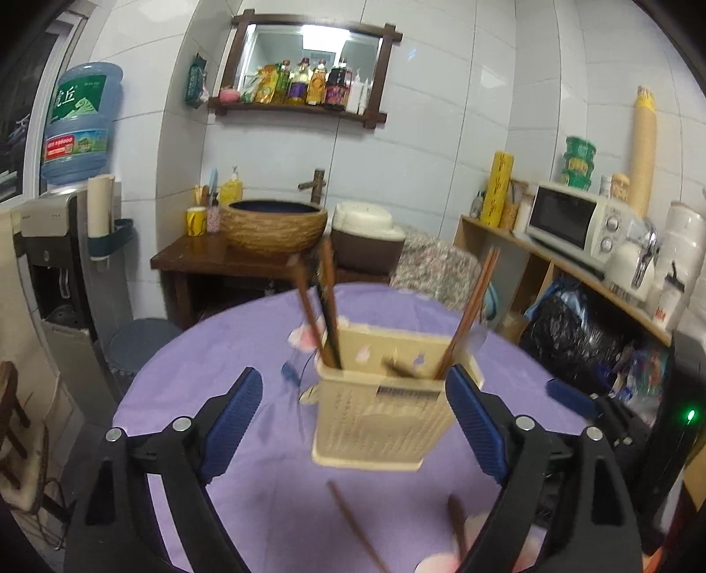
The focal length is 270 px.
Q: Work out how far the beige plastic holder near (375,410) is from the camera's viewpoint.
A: Maybe 0.22 m.
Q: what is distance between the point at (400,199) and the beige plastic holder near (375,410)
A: About 1.16 m apart.
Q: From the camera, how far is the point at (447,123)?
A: The point at (447,123) sits about 1.07 m away.
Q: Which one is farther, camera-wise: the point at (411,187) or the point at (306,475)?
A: the point at (411,187)
